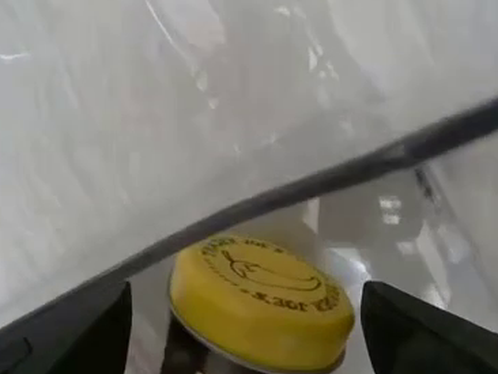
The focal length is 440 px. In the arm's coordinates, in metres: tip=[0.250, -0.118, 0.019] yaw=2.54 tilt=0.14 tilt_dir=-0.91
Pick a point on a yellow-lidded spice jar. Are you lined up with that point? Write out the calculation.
Yellow-lidded spice jar: pixel (256, 352)
Where the gripper would land: (252, 303)
Gap right in the image: about 0.002 m
Gap up in the image: about 0.000 m
Image right, in the arm's axes = (cos(yaw), sin(yaw)) = (cos(2.54), sin(2.54)) = (-0.824, 0.566)
Image up, in the arm's axes = (-sin(yaw), cos(yaw)) = (-0.566, -0.824)
Move = gap right * image right + gap up * image up = 0.002 * (-0.824, 0.566) + 0.000 * (-0.566, -0.824) = (-0.002, 0.001) m
New position = tip + move = (0.250, -0.118) + (-0.002, 0.001) = (0.248, -0.117) m
Length of the move = sqrt((-0.002)^2 + 0.001^2) = 0.002 m
Lined up (within 0.02 m)? 0.002 < 0.02, so yes
